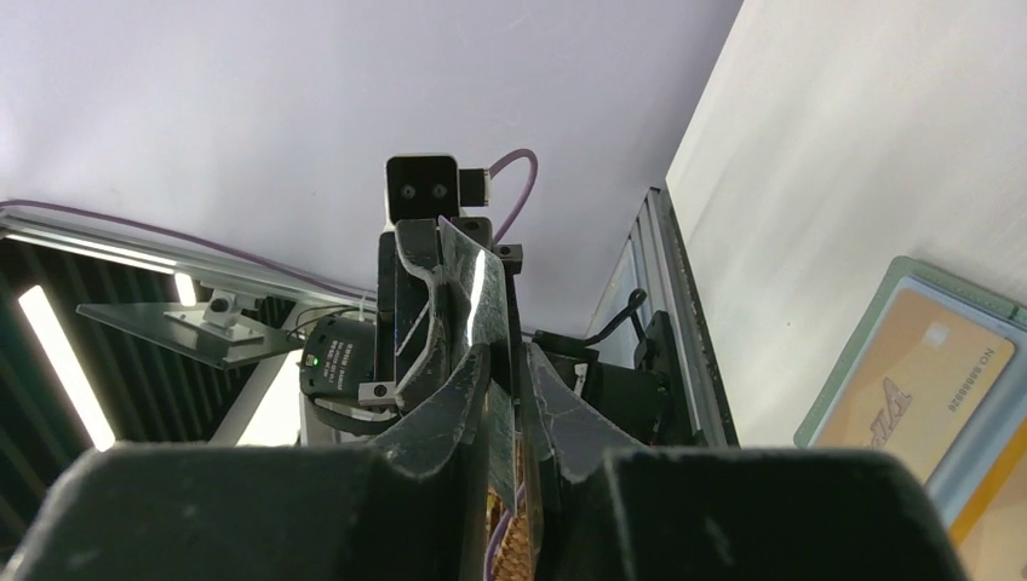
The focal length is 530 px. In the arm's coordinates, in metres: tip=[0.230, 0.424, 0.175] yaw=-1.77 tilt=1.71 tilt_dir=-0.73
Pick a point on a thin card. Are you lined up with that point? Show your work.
Thin card: at (935, 357)
Where the gripper would land, going straight down: (1003, 471)
Gap right in the image ≈ 0.021 m (measured in the arm's xy plane; from this camera angle, the point appears left of the landing spot)
Gap up in the image ≈ 0.040 m
Image right, in the arm's axes = (cos(yaw), sin(yaw)) = (cos(-1.77), sin(-1.77)) = (-0.198, -0.980)
Image up, in the arm's axes = (-sin(yaw), cos(yaw)) = (0.980, -0.198)
Move = gap right × image right + gap up × image up = 0.021 × (-0.198, -0.980) + 0.040 × (0.980, -0.198) = (0.035, -0.029) m
New position = tip + move = (0.230, 0.424) + (0.035, -0.029) = (0.265, 0.395) m
Distance to move = √(0.035² + (-0.029)²) = 0.045 m
Lined up (within 0.02 m)? 0.045 ≥ 0.02, so no
